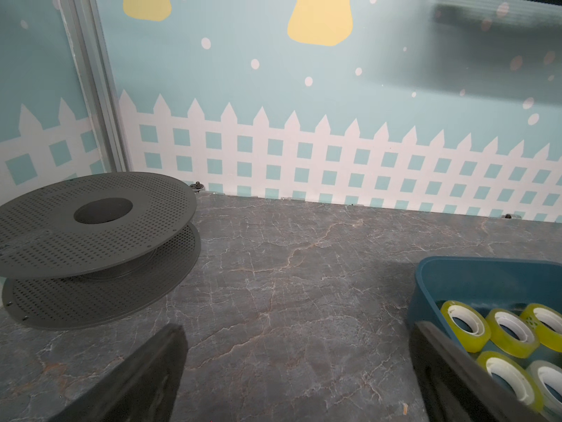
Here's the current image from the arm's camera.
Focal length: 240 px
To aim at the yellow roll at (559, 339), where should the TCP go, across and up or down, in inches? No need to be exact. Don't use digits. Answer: Right twelve inches, down six inches
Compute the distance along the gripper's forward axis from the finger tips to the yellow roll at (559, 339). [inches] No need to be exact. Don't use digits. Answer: Four inches
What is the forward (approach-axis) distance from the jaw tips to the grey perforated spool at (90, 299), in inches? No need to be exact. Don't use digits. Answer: Five inches
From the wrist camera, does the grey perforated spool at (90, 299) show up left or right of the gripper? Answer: Left
